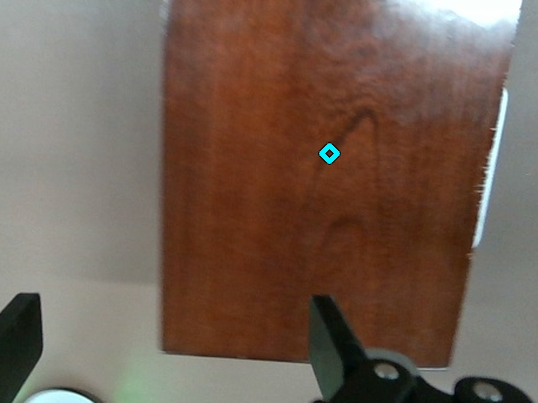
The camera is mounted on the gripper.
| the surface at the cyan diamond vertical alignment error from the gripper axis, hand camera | up 4 cm |
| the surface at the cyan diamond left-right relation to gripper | right |
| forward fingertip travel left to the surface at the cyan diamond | 19 cm |
